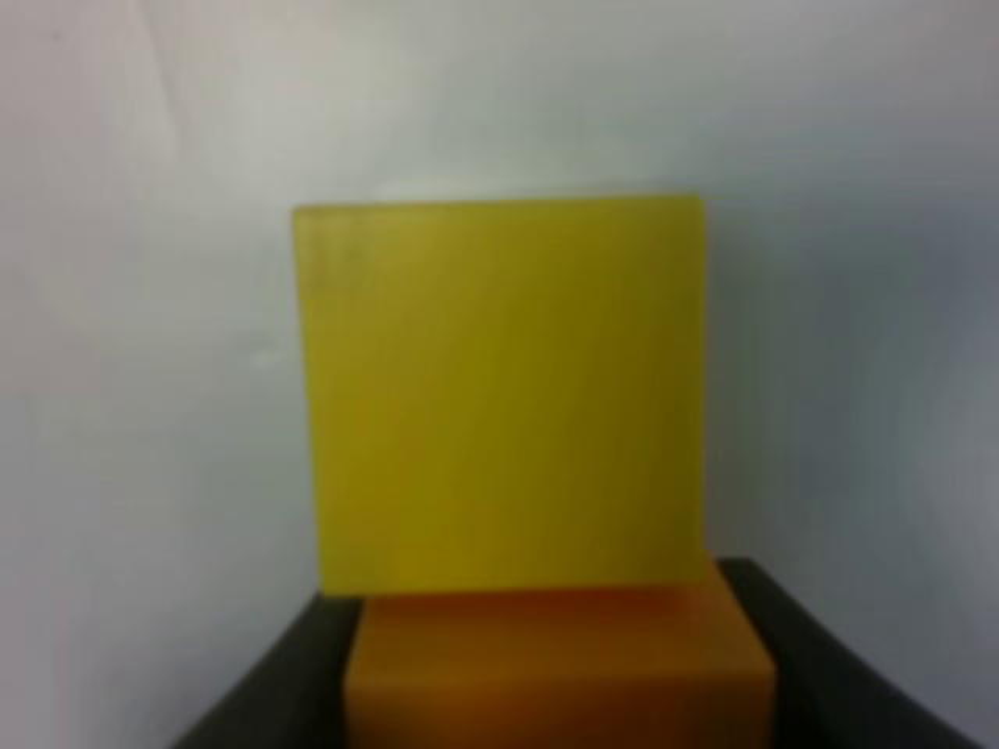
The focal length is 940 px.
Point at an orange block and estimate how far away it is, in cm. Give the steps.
Position in the image: (650, 667)
Endpoints: (351, 659), (768, 659)
Size in the image = 768 − 351 = 417 px
True size ≈ 4.2 cm
Distance from the camera = focal length × true size / size in the image = 940 × 4.2 / 417 = 9.5 cm
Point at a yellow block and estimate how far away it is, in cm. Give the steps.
Position in the image: (504, 351)
Endpoints: (310, 402), (701, 390)
Size in the image = √((701 − 310)² + (402 − 390)²) = 391 px
True size ≈ 4.0 cm
Distance from the camera = focal length × true size / size in the image = 940 × 4.0 / 391 = 9.6 cm
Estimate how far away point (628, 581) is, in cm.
9.9
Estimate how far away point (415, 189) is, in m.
0.130
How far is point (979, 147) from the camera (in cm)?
13.2
